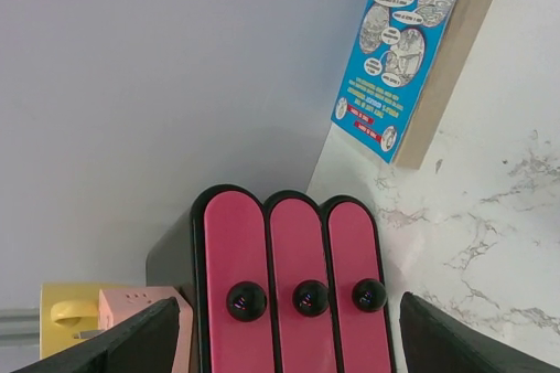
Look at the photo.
| the pink-topped case at <307, 361> depth (inches) | 13.8 |
| end effector lateral offset to the pink-topped case at <307, 361> (inches) | right: 0.5 |
